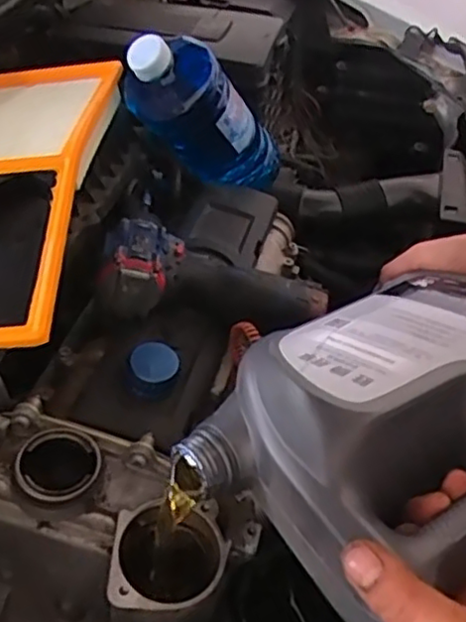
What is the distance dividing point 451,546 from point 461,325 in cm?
16.9

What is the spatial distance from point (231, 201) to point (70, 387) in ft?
0.999

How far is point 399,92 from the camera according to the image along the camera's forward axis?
1109 millimetres

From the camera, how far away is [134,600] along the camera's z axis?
1.320 feet

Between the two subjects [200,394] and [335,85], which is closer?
[200,394]

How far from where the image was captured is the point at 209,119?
66.4cm

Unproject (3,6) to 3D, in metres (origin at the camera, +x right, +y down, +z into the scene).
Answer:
(-0.275, -0.366, 0.780)

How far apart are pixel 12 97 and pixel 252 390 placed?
418 mm

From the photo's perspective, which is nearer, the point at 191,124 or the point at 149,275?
the point at 149,275

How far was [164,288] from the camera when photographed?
22.03 inches

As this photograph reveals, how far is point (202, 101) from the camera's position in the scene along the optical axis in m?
0.647

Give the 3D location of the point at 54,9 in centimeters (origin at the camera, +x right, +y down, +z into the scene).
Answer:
(-27.4, -46.3, 99.4)

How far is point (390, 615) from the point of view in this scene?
0.886 ft

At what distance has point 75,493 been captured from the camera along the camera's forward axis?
1.399ft

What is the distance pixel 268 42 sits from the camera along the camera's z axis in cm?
93.1

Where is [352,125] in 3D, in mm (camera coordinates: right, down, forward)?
(223, -346, 1188)

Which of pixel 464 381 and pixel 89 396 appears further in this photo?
pixel 89 396

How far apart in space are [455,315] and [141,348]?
0.799ft

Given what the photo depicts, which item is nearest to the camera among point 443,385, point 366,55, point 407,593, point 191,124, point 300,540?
point 407,593

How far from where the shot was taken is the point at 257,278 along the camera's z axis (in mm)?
589

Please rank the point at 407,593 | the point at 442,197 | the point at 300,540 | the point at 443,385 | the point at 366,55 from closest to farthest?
1. the point at 407,593
2. the point at 300,540
3. the point at 443,385
4. the point at 442,197
5. the point at 366,55

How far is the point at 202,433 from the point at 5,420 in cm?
15.3

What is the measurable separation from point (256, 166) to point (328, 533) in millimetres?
540
